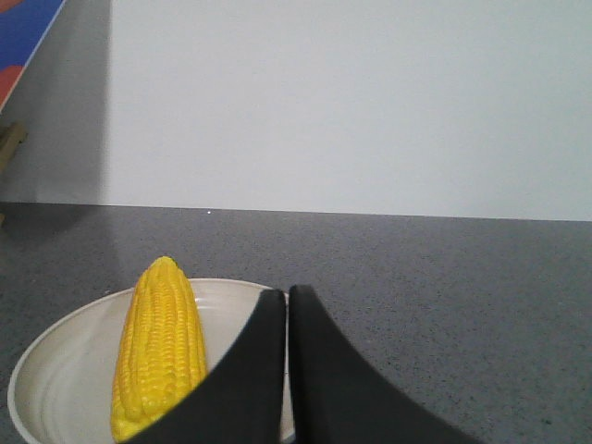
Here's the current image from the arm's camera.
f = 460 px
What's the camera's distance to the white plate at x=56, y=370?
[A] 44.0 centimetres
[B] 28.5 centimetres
B
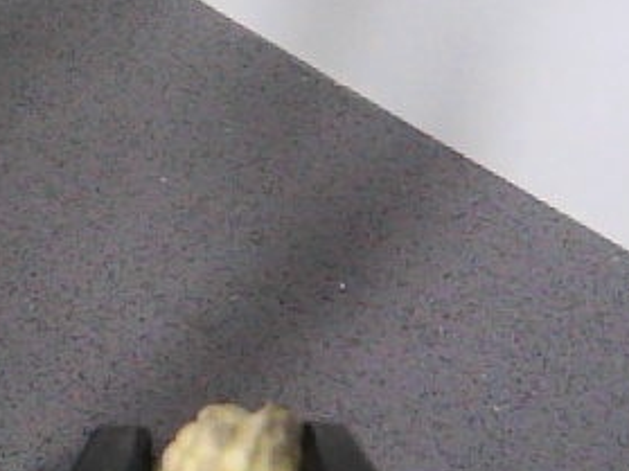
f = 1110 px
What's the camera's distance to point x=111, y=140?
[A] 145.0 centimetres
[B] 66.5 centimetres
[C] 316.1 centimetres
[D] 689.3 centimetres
B
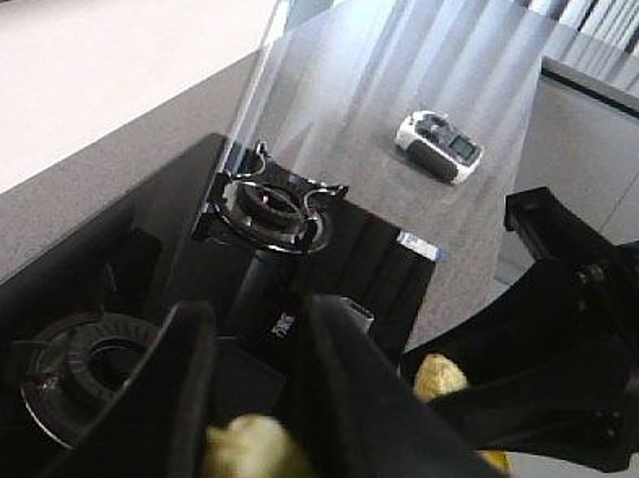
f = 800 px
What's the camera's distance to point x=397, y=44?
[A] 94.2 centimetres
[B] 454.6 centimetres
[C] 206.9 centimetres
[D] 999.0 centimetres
C
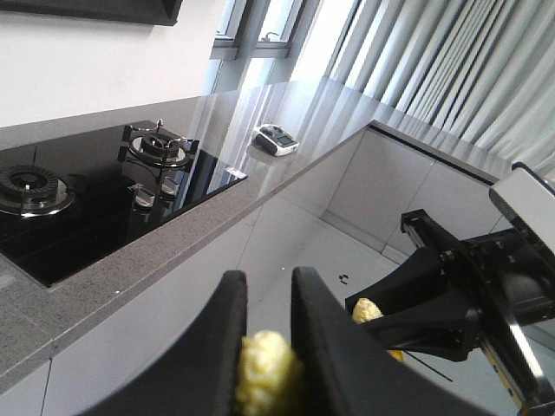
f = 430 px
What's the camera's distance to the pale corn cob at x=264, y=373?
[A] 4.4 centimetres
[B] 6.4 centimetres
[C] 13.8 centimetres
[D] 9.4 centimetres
D
